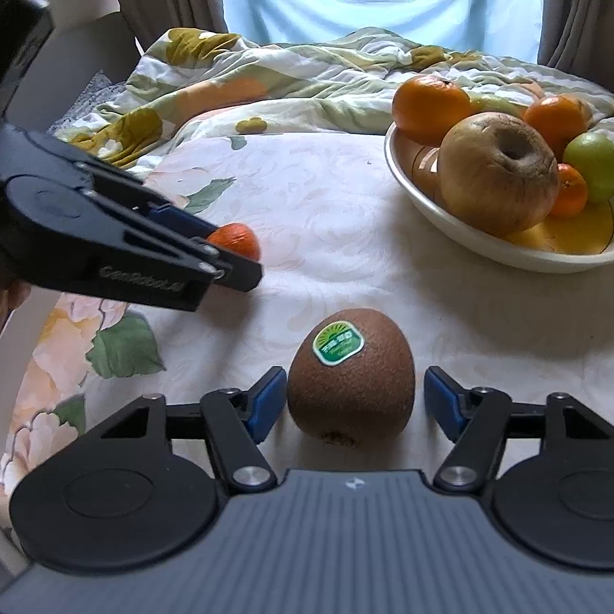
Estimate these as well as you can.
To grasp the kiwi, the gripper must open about four centimetres.
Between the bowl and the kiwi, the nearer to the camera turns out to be the kiwi.
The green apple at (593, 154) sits nineteen centimetres from the camera.
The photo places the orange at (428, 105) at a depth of twenty centimetres.
